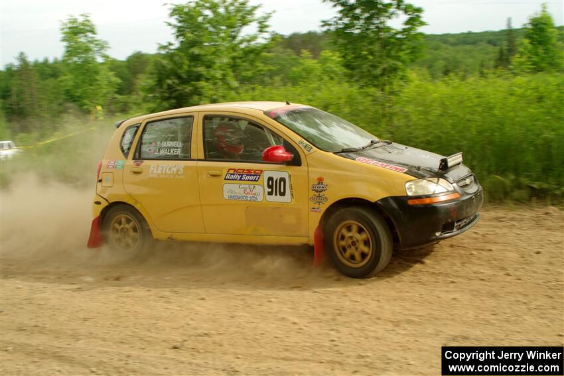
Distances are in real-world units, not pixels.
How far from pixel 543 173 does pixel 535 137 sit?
555 millimetres

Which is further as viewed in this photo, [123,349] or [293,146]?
[293,146]

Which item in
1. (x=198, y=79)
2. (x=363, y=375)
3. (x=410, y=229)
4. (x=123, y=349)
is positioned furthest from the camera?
(x=198, y=79)

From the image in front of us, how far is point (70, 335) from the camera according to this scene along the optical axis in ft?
15.7

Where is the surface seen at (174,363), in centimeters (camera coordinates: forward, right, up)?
(406, -80, -131)

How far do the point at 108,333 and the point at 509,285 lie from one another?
366 centimetres

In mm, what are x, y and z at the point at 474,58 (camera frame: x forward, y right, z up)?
(28359, 10012, 6755)

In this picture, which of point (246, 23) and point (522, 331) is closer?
point (522, 331)

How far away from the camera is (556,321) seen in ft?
14.0

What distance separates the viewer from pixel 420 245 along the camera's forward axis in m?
5.33

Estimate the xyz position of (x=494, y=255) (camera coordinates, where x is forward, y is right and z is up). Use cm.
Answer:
(591, 230, -73)

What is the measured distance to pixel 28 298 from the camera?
19.5 ft

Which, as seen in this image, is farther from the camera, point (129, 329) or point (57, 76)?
point (57, 76)

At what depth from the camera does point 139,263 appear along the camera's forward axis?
22.6 feet

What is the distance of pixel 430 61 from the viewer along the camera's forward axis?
10.9m

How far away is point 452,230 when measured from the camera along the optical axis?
17.7ft

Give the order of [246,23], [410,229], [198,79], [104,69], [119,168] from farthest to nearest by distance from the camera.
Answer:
[104,69] > [246,23] > [198,79] > [119,168] > [410,229]

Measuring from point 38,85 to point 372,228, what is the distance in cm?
3903

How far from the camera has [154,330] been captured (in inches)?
185

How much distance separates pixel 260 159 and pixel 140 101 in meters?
7.12

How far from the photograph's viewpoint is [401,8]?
9336mm

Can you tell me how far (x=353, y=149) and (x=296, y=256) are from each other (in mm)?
1448

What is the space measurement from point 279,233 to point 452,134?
4225mm
